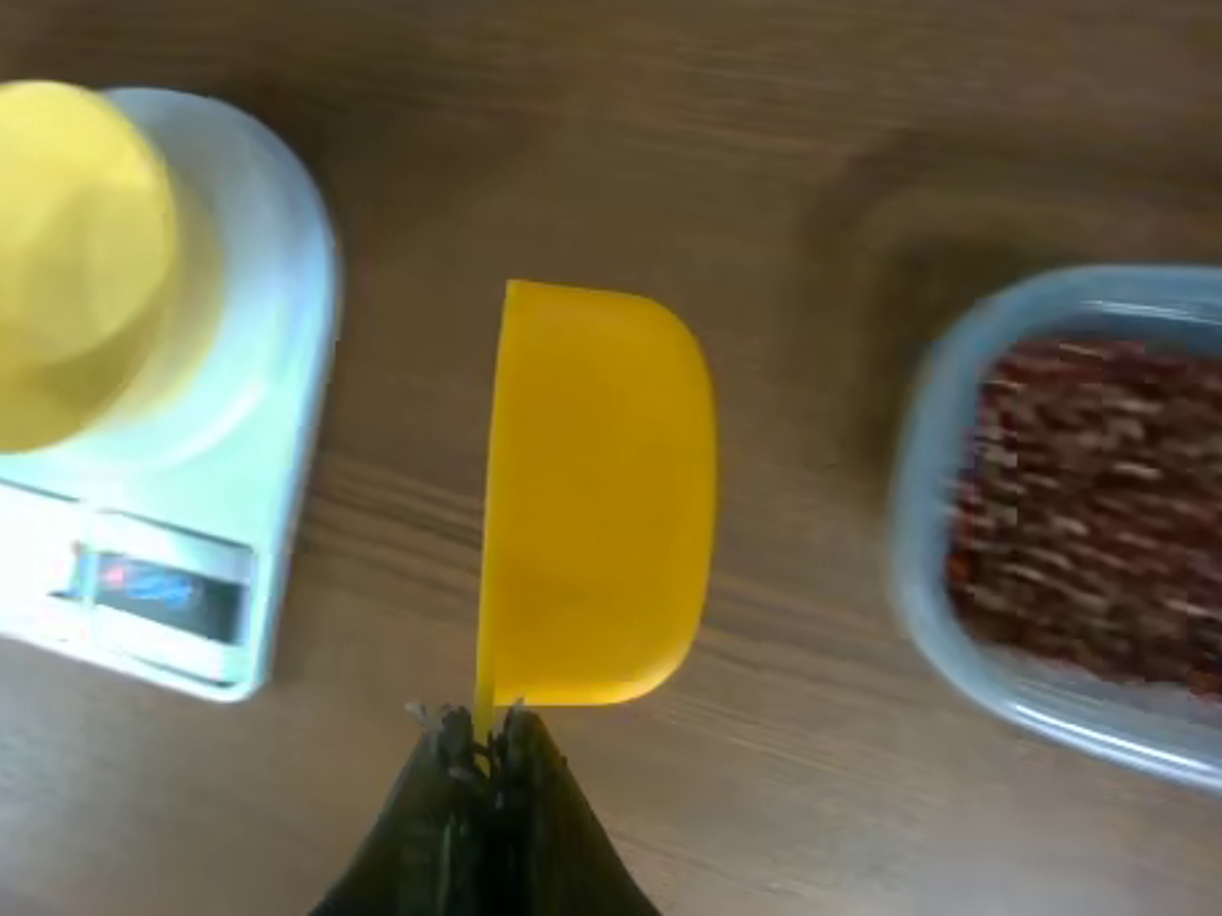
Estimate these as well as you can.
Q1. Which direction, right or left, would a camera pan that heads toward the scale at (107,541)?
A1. left

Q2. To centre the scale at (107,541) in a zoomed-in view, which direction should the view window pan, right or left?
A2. left

